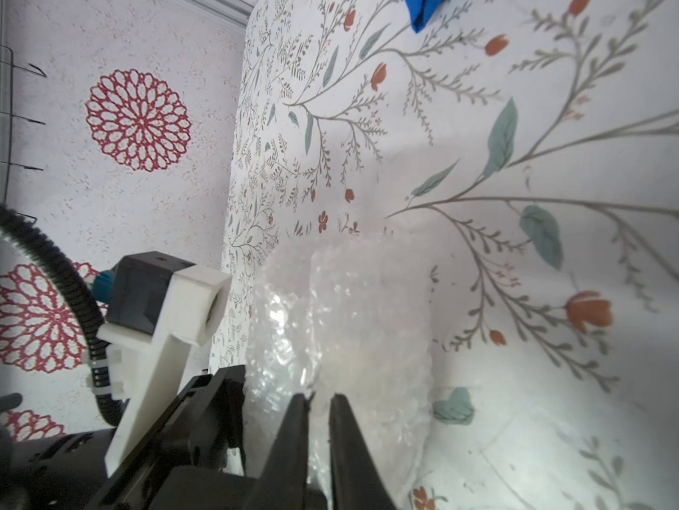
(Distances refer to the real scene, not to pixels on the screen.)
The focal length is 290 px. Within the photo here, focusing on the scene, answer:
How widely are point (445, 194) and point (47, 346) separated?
72.4cm

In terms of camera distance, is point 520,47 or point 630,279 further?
point 520,47

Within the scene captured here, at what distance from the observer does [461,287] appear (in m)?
0.13

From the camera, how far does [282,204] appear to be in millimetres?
316

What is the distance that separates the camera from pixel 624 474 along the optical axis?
8.8 cm

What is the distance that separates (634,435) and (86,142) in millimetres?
701

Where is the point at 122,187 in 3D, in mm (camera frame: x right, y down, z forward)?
(-418, -122, 513)

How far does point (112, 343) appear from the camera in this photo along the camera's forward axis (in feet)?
0.43

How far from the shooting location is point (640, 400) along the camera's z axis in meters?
0.09

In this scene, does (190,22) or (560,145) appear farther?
(190,22)

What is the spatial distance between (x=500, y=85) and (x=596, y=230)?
0.218 feet

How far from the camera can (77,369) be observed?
20.87 inches

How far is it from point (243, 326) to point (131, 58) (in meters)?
0.50

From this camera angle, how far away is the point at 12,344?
1.539 ft

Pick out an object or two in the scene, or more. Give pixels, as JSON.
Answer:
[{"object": "vase", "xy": [364, 349]}]

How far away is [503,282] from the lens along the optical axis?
0.388 ft

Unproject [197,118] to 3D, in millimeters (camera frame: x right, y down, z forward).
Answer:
(-293, -262, 561)

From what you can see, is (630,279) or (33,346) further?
(33,346)
